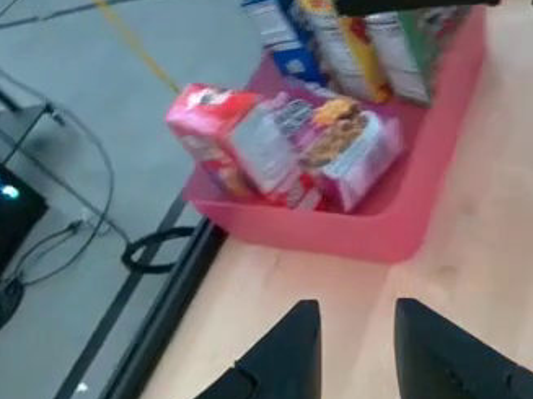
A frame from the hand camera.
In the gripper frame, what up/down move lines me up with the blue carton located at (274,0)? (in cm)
Up by 8.1 cm
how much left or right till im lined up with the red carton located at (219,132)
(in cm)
Left by 6.6 cm
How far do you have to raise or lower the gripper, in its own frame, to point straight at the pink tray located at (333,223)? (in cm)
Down by 5.9 cm
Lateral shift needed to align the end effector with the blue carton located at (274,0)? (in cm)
Left by 3.5 cm
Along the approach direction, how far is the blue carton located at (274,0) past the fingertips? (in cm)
36.1 cm
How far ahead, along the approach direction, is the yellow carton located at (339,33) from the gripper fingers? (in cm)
34.6 cm
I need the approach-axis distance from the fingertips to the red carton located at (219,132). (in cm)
24.3 cm
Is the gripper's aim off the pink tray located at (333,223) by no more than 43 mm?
No
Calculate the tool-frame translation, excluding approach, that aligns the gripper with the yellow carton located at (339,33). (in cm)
Right by 1.7 cm and up by 5.6 cm
